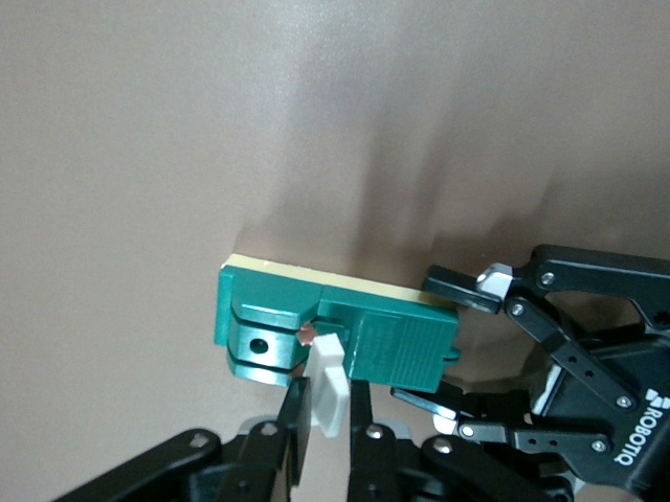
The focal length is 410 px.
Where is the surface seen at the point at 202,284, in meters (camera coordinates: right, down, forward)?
(-0.076, 0.018, 0.228)

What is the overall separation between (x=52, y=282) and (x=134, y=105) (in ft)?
0.391

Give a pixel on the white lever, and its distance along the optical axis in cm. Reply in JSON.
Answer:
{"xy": [327, 385], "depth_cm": 15.5}

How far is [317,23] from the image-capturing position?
0.583 feet

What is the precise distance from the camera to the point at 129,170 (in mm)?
208

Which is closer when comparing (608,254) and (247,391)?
(608,254)

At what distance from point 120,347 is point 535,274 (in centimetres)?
23.6

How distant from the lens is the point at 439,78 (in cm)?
18.2

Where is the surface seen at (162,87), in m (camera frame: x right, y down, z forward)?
(-0.084, -0.079, 0.192)

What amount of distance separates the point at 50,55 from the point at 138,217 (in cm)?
8.4

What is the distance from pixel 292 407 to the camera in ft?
0.440

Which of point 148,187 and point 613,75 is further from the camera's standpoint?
point 148,187

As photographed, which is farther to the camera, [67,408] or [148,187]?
[67,408]

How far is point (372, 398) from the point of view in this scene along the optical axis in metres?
0.246

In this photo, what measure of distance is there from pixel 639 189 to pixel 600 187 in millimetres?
18

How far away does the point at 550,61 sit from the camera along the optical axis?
0.176m

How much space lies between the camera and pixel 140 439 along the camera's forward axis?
0.897ft

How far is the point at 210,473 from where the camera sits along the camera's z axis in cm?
9.3
